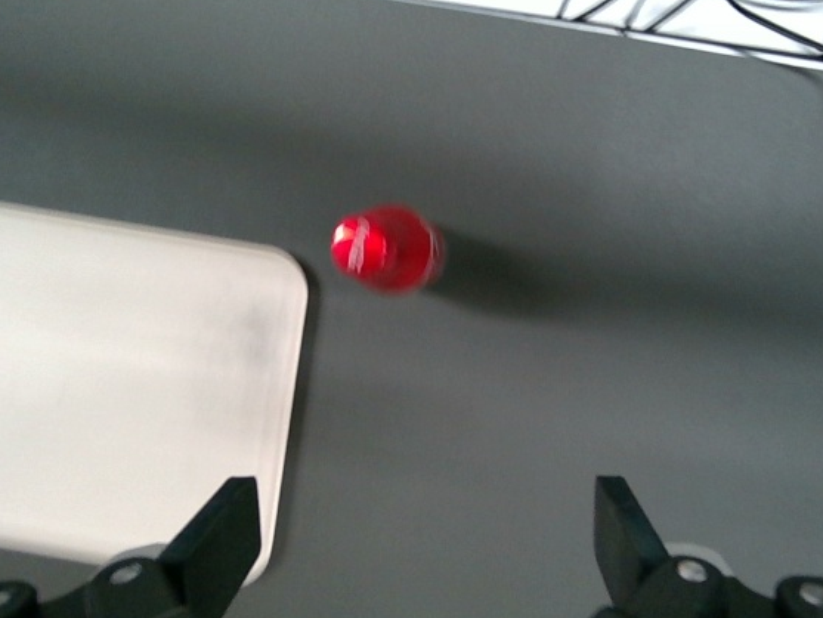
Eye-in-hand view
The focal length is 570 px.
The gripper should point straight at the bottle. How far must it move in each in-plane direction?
2.2cm to the left and 5.9cm up, then it's aligned.

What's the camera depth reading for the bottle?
26.4cm or so.

